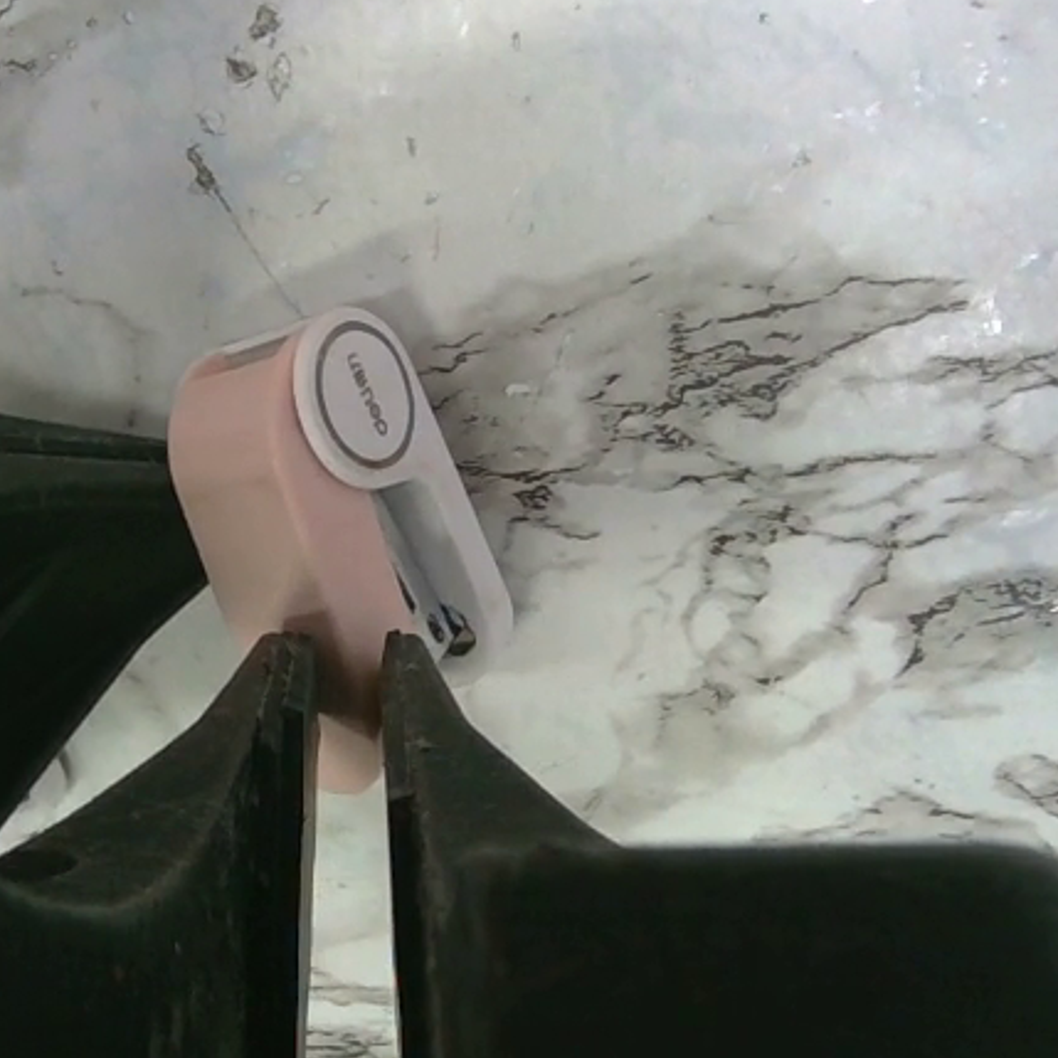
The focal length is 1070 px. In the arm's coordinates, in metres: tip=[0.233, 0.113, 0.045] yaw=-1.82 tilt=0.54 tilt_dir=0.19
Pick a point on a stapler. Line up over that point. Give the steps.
Stapler: pixel (274, 501)
Spot straight below the gripper: (412, 549)
Gap right in the image ≈ -0.009 m
Gap up in the image ≈ 0.023 m
Image right, in the arm's axes = (cos(yaw), sin(yaw)) = (cos(-1.82), sin(-1.82)) = (-0.247, -0.969)
Image up, in the arm's axes = (-sin(yaw), cos(yaw)) = (0.969, -0.247)
Move = gap right × image right + gap up × image up = -0.009 × (-0.247, -0.969) + 0.023 × (0.969, -0.247) = (0.025, 0.003) m
New position = tip + move = (0.233, 0.113) + (0.025, 0.003) = (0.258, 0.116) m
Length of the move = √(0.025² + 0.003²) = 0.025 m
Lined up before moving (within 0.02 m)? 0.025 ≥ 0.02, so no
